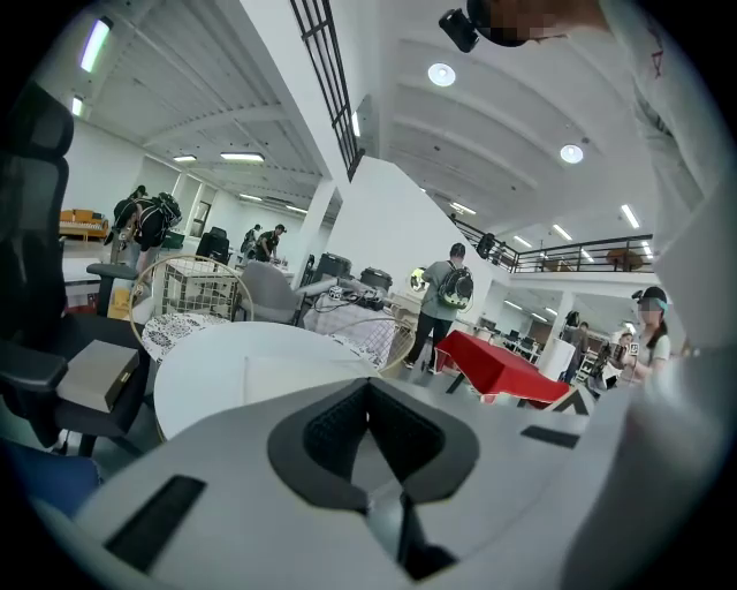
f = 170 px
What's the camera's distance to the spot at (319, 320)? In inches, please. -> Maybe 52.1 in.
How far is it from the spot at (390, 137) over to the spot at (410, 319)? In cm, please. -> roughly 607.8 cm
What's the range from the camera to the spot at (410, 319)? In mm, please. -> 3642 mm.
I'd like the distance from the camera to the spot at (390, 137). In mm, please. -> Somewhere near 4774 mm.
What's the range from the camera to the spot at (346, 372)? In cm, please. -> The camera is 31.2 cm from the spot at (346, 372).
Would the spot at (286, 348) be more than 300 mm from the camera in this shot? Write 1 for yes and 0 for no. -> 1
